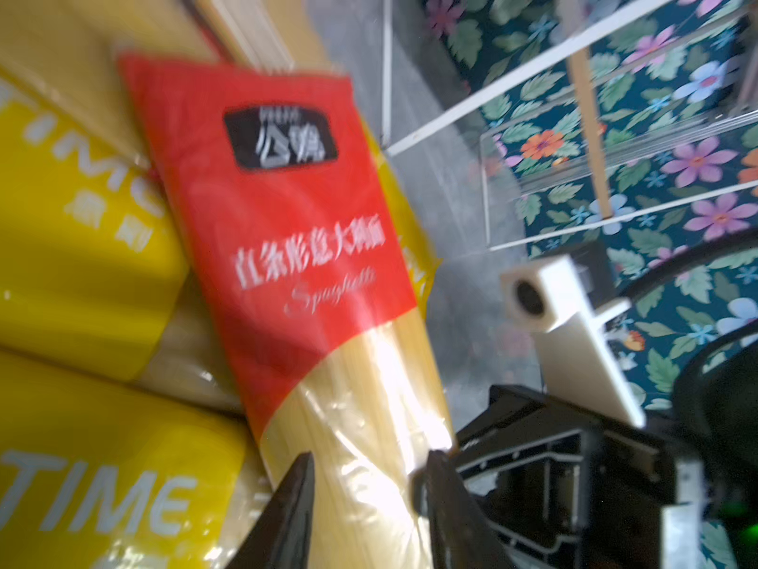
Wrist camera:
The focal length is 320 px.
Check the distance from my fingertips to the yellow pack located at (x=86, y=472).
approximately 3.2 in
